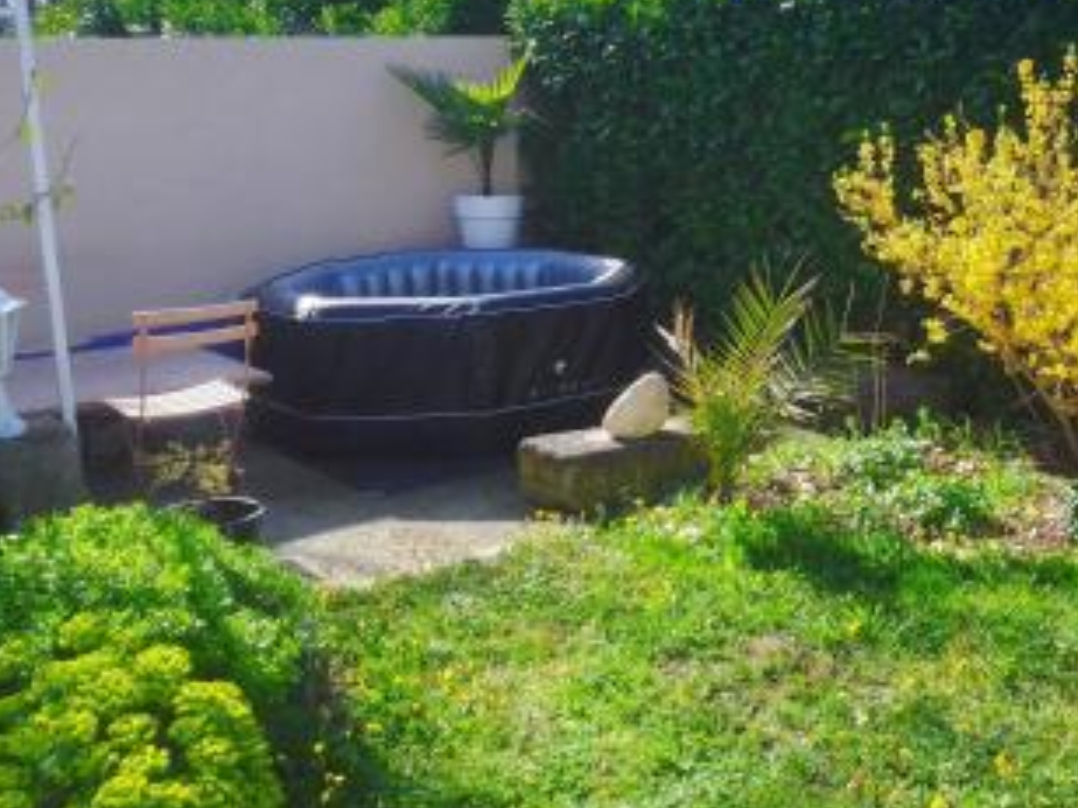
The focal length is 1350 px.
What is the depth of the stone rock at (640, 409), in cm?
584.4
